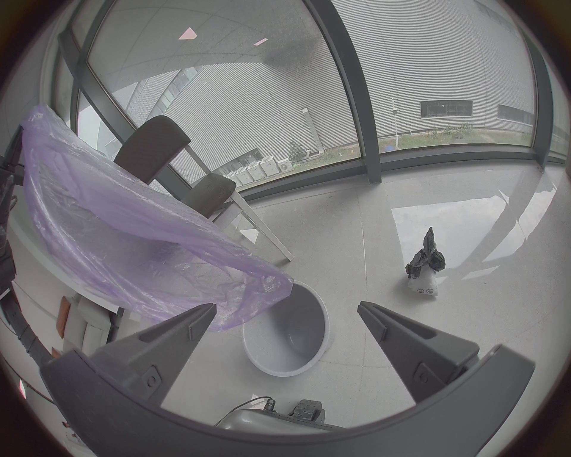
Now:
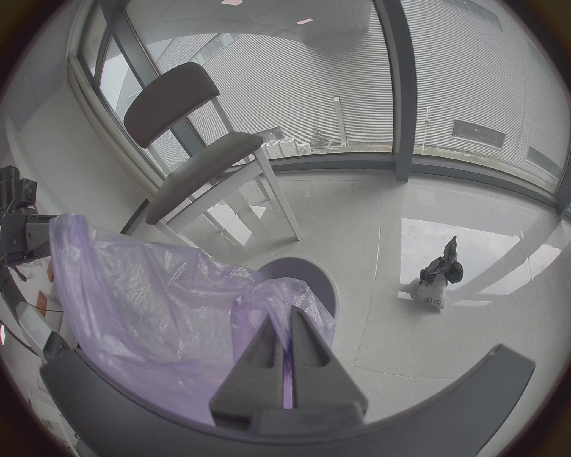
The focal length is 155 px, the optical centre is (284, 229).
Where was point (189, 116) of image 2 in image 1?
[170, 163]
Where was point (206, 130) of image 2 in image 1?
[187, 172]
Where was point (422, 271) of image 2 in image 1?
[407, 266]
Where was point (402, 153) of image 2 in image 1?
[369, 156]
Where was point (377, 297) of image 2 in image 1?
[372, 298]
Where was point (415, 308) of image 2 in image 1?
[412, 300]
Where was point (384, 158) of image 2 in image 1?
[355, 164]
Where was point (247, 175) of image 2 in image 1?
[229, 217]
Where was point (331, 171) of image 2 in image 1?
[309, 188]
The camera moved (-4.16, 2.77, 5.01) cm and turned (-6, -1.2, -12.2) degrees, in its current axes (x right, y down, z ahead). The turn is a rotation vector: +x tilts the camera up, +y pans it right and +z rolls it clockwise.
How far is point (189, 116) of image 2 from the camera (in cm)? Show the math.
In image 1: (170, 163)
Lens distortion: too large to triangulate
Depth by eye ≈ 97.8 cm
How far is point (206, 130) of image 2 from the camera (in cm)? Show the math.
In image 1: (187, 172)
Lens distortion: too large to triangulate
Depth by eye ≈ 104.9 cm
